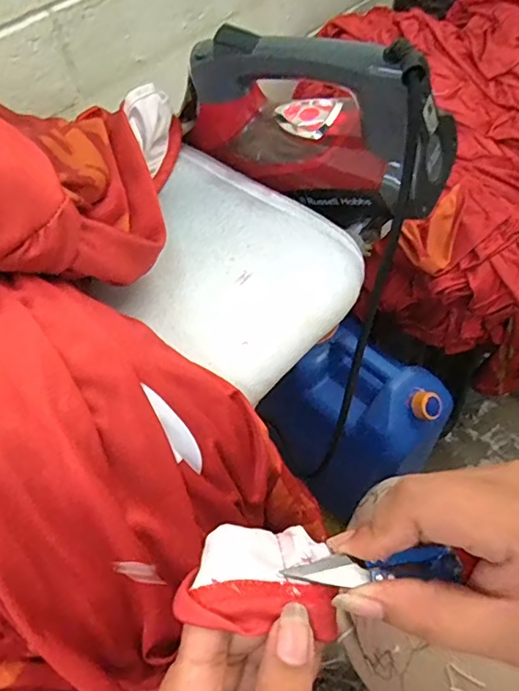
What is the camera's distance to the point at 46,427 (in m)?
0.24

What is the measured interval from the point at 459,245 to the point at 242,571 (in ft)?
2.10

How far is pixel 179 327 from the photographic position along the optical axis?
383 millimetres

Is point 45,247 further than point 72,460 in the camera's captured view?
Yes

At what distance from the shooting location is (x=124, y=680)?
0.28 m

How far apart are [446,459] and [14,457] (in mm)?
998

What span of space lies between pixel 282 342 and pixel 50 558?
214mm

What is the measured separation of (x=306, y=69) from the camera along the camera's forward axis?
0.43 m

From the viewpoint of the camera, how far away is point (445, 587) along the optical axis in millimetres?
199

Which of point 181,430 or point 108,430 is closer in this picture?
point 108,430

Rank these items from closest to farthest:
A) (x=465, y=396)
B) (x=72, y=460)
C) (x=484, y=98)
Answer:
(x=72, y=460) < (x=484, y=98) < (x=465, y=396)

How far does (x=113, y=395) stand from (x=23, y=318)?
58 millimetres

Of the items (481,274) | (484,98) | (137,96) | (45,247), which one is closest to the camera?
(45,247)

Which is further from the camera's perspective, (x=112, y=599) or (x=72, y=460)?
(x=112, y=599)

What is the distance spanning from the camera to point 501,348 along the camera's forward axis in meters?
0.81

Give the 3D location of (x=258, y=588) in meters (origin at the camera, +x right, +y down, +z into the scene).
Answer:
(0.000, 0.092, 0.200)

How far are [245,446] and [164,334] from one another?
3.93 inches

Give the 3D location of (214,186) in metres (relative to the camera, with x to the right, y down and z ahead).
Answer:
(-0.040, -0.142, 0.469)

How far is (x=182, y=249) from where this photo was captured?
1.387 feet

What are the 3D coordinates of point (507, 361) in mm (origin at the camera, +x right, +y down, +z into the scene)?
(388, 25, 822)

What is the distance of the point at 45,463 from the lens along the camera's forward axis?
9.36 inches

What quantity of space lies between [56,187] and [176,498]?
0.594 feet

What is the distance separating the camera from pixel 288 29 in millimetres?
926
